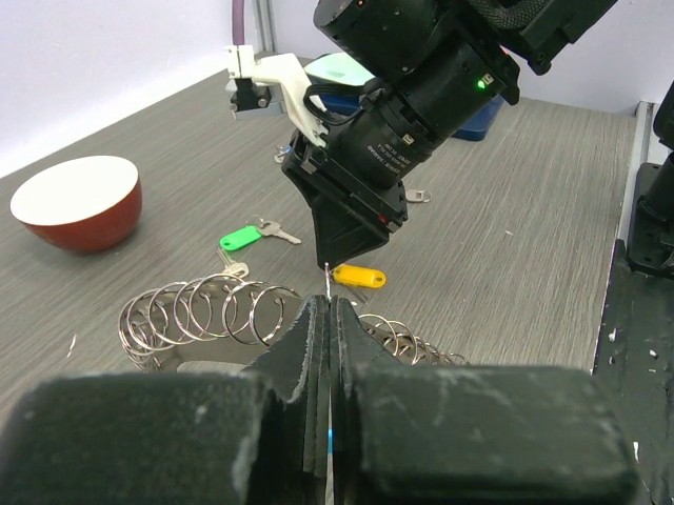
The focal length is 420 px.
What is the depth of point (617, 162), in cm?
51.9
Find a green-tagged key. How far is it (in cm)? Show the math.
Location: (246, 236)
Opposite edges: (222, 247), (258, 230)
Size in the image = sqrt((258 - 222)**2 + (247 - 230)**2) = 40 px
Actual size ~ 4.1 cm
Depth = focal length * actual size / size in the image = 420 * 4.1 / 40 = 43.0 cm
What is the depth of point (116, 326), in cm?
35.5
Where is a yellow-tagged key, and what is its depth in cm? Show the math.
Location: (350, 276)
Opposite edges: (333, 273), (386, 281)
Size in the image = sqrt((386 - 333)**2 + (281 - 273)**2) = 54 px
Actual size ~ 5.0 cm
Depth = focal length * actual size / size in the image = 420 * 5.0 / 54 = 38.9 cm
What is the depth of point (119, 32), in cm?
63.4
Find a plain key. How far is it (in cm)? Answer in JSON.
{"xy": [270, 228], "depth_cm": 44.0}
